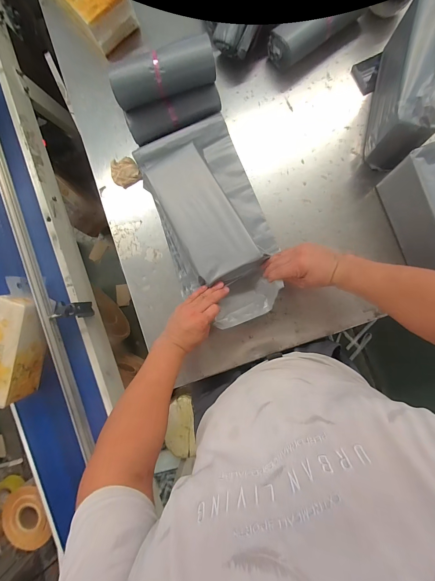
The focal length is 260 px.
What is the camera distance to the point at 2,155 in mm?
800

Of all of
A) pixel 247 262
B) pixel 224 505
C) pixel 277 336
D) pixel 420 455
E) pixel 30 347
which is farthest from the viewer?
pixel 30 347

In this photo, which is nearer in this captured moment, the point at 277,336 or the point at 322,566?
the point at 322,566

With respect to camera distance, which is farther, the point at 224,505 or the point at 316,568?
the point at 224,505

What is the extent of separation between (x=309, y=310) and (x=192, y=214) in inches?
13.90

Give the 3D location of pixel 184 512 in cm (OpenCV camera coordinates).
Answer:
(-3.1, 20.5, 24.3)

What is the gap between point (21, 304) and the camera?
73.4cm

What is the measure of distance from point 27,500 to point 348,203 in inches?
63.70

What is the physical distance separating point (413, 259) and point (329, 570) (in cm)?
61.7

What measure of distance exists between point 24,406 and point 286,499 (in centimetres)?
99.8

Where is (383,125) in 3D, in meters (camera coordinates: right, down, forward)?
(0.354, -0.352, 0.561)

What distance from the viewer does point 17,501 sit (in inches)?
42.53

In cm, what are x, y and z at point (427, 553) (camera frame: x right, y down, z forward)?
(11.5, 14.4, 14.4)

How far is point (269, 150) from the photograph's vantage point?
0.683m

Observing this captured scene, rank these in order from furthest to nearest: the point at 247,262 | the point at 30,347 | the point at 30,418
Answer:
1. the point at 30,418
2. the point at 30,347
3. the point at 247,262

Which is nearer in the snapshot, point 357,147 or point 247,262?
point 247,262

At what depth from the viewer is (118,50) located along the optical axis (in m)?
0.776

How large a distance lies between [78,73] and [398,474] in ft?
3.501

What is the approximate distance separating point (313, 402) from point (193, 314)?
29.9 cm

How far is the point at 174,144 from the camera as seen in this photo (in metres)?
0.669

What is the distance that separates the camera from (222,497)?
23.4 centimetres

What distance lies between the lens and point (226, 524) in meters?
0.210

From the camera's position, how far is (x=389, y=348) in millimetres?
1359
